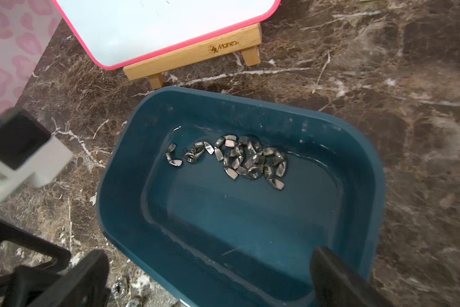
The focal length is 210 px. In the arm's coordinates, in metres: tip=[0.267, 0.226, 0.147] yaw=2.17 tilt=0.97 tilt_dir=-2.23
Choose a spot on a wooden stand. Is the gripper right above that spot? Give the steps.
Wooden stand: at (243, 39)
Spot straight below the gripper: (261, 255)
Gap right in the picture ≈ 0.012 m, ignoring height (the point only appears left of the landing spot because of the viewpoint)
Gap up in the picture ≈ 0.204 m
Picture right, in the arm's axes = (cos(yaw), sin(yaw)) = (cos(2.17), sin(2.17)) = (-0.564, 0.826)
Picture up, in the arm's axes = (-sin(yaw), cos(yaw)) = (-0.826, -0.564)
Move = gap right * picture right + gap up * picture up = 0.012 * (-0.564, 0.826) + 0.204 * (-0.826, -0.564) = (-0.175, -0.105) m
New position = tip + move = (0.267, 0.226) + (-0.175, -0.105) = (0.092, 0.121) m
Distance to move = sqrt((-0.175)^2 + (-0.105)^2) = 0.204 m
Lined up (within 0.02 m)? 0.204 >= 0.02, so no
